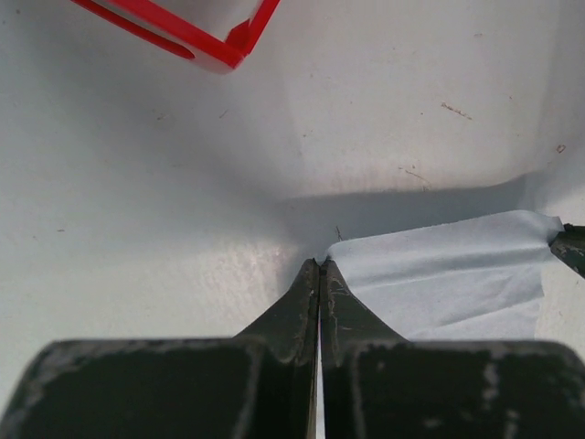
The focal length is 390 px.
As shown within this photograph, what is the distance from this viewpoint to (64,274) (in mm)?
148

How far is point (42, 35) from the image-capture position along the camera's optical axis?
0.378ft

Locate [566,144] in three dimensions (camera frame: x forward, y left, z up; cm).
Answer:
(16.2, -12.0, 3.3)

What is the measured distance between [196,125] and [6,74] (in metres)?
0.05

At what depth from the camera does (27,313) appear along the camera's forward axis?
15.3cm

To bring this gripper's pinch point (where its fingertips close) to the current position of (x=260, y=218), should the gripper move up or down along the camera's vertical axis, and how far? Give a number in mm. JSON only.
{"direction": "up", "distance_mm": 19}

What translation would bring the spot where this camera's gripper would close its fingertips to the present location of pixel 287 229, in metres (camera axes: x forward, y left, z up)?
(0.007, 0.013, 0.015)

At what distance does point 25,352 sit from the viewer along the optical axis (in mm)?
160

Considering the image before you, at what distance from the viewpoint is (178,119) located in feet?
0.43

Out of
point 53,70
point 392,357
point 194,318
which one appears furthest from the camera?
point 194,318

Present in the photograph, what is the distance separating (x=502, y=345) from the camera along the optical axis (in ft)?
0.11

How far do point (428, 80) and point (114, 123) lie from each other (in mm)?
108

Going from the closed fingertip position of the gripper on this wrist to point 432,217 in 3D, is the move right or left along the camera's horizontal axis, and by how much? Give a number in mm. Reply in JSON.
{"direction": "right", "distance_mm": 50}

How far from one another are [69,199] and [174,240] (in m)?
0.04

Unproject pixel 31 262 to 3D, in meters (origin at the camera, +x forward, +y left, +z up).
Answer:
(0.144, 0.091, -0.015)

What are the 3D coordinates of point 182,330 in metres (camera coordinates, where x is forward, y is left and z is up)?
(0.169, 0.046, -0.047)

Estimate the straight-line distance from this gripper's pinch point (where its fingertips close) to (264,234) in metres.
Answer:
0.03

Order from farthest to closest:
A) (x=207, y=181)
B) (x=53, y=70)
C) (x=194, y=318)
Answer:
(x=194, y=318) > (x=207, y=181) > (x=53, y=70)

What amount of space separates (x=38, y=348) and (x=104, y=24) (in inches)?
4.83

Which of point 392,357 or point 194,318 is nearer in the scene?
point 392,357

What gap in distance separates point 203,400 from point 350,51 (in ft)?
0.41

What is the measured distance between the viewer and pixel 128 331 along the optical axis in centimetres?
16.5

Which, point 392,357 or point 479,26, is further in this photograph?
point 479,26

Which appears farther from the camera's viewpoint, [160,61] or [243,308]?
[243,308]

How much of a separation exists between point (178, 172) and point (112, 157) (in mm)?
21

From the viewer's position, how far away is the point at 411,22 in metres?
0.13

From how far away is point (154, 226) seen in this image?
0.15 meters
